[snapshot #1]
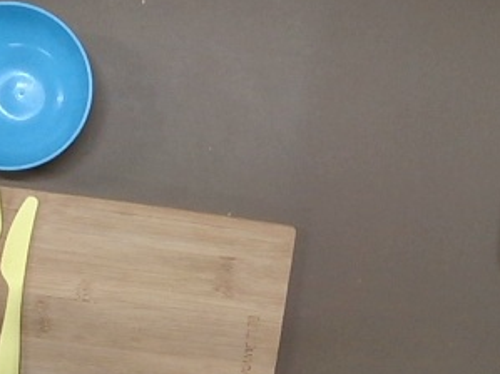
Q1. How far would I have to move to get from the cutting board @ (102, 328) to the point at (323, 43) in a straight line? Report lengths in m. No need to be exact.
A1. 0.32

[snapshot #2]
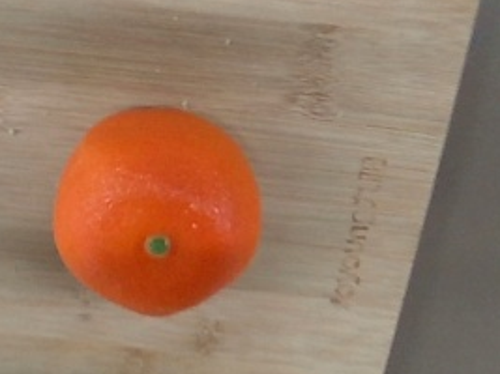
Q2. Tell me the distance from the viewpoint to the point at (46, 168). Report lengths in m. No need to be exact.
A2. 0.28

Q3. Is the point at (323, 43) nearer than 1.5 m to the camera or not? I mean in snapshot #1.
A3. Yes.

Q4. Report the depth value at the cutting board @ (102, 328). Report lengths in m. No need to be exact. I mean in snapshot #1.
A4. 0.56

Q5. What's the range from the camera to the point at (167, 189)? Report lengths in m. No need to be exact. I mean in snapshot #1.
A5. 0.58

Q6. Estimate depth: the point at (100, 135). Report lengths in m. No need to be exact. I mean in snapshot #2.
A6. 0.25

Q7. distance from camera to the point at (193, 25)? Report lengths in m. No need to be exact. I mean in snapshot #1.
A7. 0.58

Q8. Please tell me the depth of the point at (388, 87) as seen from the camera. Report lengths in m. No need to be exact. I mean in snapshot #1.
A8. 0.61

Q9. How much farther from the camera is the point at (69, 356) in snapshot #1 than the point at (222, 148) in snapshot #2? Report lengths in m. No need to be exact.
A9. 0.30

